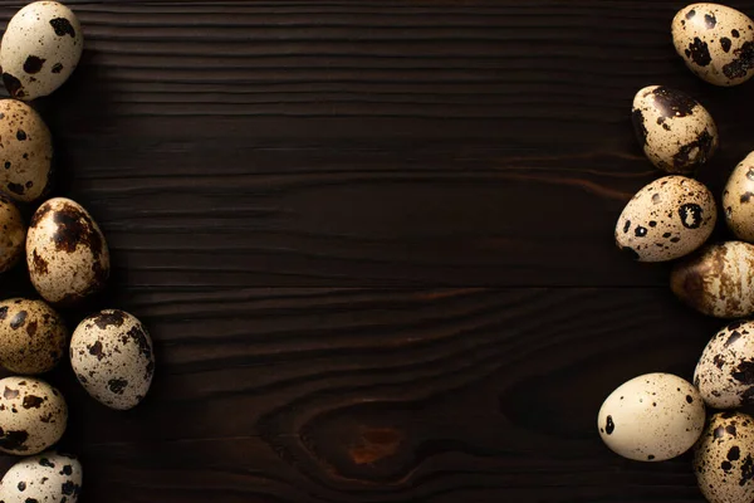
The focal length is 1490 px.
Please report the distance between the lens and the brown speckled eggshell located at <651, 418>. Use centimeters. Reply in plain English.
It's 45.5 cm away.

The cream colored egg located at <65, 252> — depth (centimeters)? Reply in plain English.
Somewhere near 45.3 cm.

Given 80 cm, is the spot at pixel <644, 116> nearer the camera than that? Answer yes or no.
Yes.

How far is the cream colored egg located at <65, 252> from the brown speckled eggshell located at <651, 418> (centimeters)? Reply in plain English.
The distance is about 18.6 cm.

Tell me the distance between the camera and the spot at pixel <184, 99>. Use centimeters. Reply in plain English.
Depth: 47.5 cm.

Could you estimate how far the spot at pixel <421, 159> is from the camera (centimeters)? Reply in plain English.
That's 47.6 cm.

